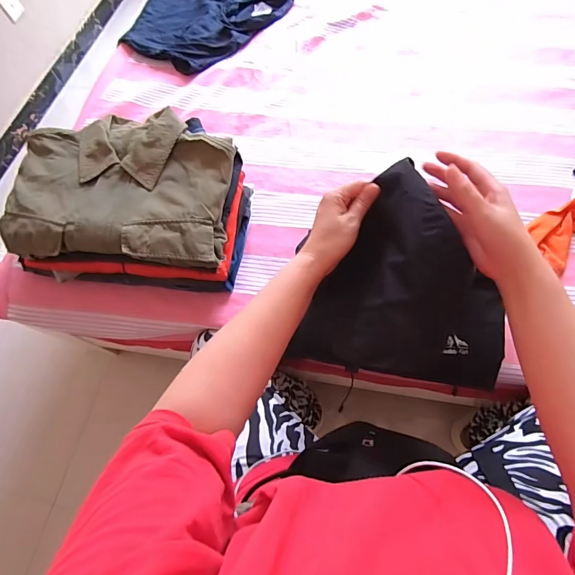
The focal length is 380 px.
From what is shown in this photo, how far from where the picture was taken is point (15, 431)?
138.7cm

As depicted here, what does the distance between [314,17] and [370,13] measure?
0.561 feet

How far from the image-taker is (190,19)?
44.84 inches

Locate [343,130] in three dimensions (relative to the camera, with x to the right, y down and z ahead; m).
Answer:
(0.143, -0.399, 0.929)

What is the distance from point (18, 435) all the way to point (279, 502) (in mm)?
1409

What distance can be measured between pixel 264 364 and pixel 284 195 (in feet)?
1.738

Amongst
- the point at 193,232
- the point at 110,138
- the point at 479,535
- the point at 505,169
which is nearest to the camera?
the point at 479,535

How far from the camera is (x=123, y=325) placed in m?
0.887

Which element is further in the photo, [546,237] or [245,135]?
[245,135]

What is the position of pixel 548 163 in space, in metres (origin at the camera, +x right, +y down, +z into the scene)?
(0.610, -0.290, 0.814)

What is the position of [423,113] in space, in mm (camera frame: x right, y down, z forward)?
(352, -450, 919)

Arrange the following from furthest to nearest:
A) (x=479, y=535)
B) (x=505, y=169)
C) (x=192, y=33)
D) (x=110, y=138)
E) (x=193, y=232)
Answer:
(x=192, y=33) → (x=505, y=169) → (x=110, y=138) → (x=193, y=232) → (x=479, y=535)

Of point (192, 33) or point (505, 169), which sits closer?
point (505, 169)

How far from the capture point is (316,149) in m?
0.913

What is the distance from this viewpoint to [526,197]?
30.92 inches

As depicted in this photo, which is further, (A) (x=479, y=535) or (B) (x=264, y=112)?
(B) (x=264, y=112)

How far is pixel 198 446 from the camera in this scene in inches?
13.82

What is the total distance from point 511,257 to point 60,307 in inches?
34.07

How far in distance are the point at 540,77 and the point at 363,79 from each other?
46.9 cm

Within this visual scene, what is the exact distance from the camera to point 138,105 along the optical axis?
994 mm

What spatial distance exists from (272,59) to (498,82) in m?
0.621

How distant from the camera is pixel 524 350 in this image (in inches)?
14.50

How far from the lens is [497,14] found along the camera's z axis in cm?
101.7
